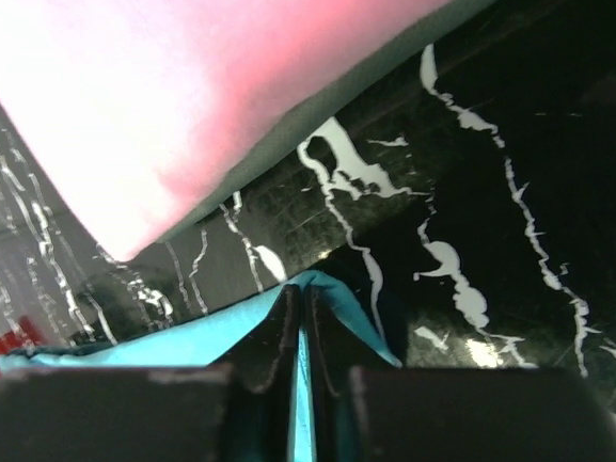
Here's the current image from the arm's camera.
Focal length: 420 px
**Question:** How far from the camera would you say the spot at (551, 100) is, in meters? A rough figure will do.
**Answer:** about 0.09 meters

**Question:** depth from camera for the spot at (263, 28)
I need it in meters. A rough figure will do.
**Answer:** about 0.07 meters

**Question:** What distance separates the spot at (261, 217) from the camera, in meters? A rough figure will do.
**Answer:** about 0.16 meters

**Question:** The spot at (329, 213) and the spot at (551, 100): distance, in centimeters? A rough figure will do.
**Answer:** about 7 centimeters

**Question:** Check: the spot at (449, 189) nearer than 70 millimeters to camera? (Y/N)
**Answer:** N

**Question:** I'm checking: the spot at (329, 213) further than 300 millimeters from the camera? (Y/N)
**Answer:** N

